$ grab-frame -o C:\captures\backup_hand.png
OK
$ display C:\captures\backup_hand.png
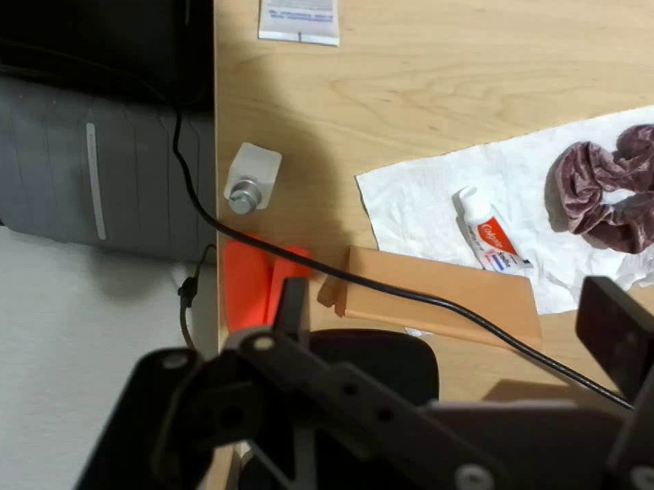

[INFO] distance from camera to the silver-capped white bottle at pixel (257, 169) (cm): 37
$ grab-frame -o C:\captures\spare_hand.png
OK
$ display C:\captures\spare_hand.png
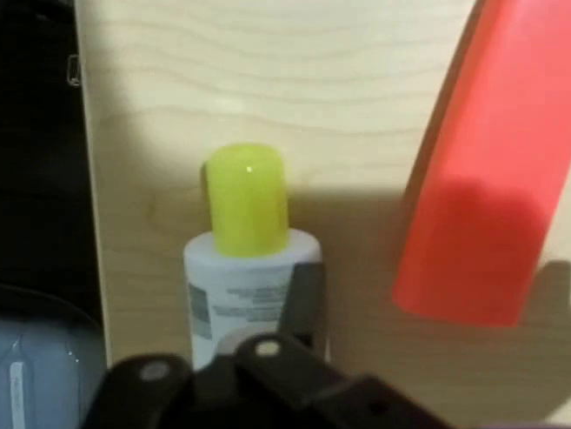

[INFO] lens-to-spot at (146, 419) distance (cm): 10
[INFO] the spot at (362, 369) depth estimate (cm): 22
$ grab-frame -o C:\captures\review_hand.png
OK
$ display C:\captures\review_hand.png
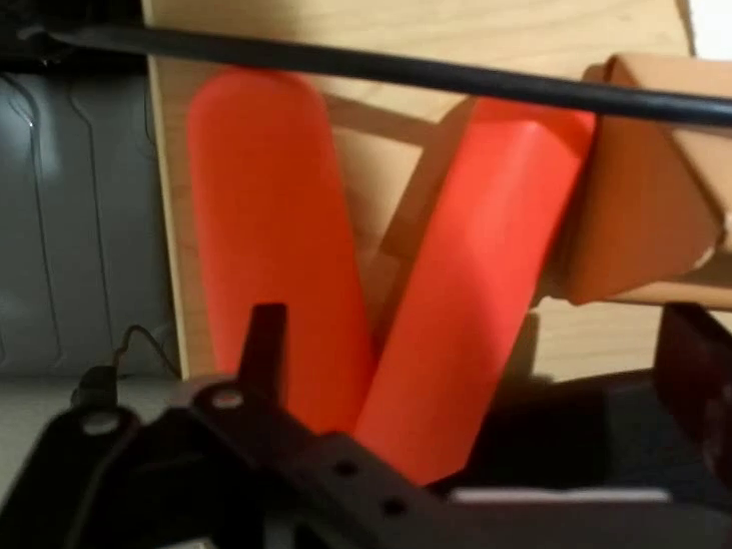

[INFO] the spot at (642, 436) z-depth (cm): 22
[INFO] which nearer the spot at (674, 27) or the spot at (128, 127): spot at (674, 27)
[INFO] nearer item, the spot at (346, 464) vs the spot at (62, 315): spot at (346, 464)
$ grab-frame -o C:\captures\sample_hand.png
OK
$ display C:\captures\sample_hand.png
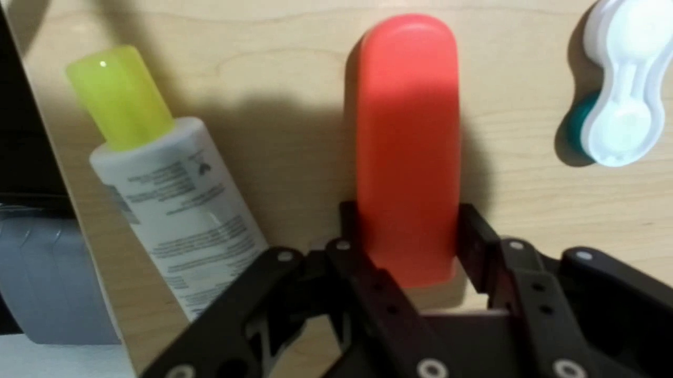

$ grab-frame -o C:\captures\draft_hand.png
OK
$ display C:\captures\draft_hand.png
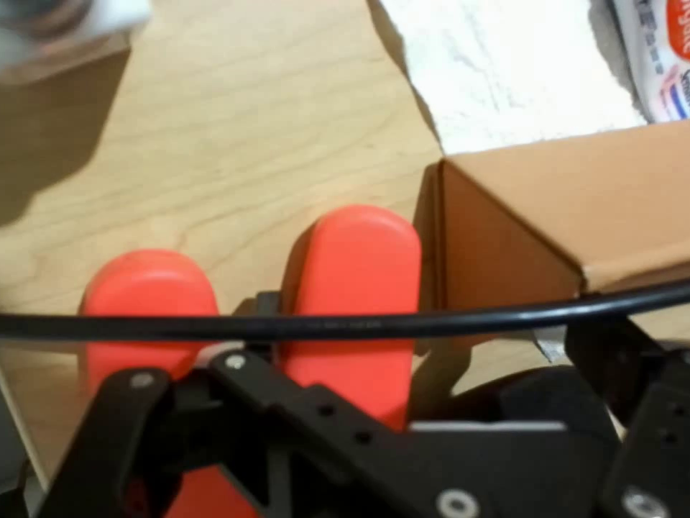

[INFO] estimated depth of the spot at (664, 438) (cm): 9
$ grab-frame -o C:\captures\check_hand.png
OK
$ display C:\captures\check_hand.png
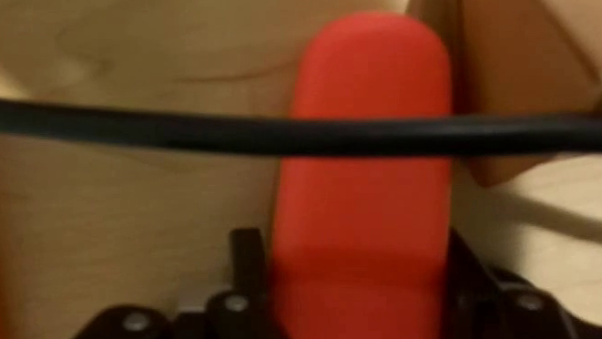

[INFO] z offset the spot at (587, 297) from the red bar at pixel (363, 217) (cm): 6
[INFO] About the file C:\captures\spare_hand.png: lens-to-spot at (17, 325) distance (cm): 90
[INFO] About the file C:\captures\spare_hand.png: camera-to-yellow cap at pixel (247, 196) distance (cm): 18
